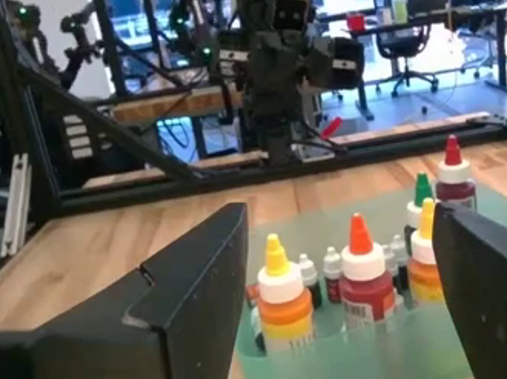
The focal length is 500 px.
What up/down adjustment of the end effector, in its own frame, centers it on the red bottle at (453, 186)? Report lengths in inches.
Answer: Move 5.2 inches down.
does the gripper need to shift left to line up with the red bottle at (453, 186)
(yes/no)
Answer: no
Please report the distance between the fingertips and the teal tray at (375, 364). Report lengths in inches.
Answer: approx 8.9 inches
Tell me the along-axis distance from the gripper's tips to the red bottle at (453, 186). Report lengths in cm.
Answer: Around 30.6 centimeters to go.
